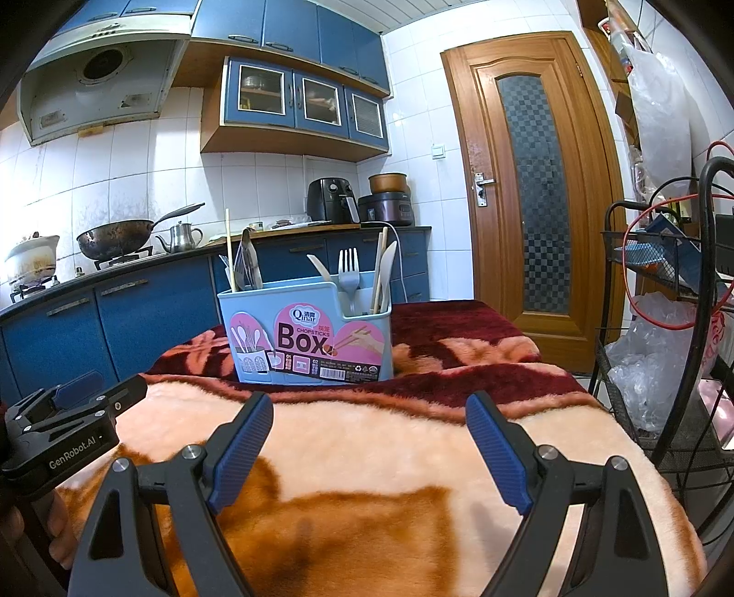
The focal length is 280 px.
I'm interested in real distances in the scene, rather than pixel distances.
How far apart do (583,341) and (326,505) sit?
1492mm

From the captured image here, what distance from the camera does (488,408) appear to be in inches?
3.63

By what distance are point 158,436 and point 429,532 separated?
244mm

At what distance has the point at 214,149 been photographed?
1.043 metres

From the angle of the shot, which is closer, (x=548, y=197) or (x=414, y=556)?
(x=414, y=556)

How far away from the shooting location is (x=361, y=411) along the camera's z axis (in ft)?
0.762

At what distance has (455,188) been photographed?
4.637 ft

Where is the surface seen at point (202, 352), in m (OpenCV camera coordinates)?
(-0.274, 0.055, 0.409)

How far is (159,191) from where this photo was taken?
92.4cm

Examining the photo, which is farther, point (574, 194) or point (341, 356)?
point (574, 194)

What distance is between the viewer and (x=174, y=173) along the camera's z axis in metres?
0.956

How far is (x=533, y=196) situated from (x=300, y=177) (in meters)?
1.286

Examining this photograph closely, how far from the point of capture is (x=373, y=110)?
1.433 m

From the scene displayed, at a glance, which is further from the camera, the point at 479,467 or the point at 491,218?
the point at 491,218

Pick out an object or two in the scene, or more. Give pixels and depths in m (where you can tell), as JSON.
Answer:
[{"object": "fork", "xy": [349, 271], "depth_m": 0.319}, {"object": "black wire rack", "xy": [665, 321]}, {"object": "box", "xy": [307, 335], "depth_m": 0.277}]

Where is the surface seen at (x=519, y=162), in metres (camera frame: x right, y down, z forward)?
(0.750, -0.770, 1.086)

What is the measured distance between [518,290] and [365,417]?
52.40 inches

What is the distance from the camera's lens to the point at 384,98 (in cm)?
145.6
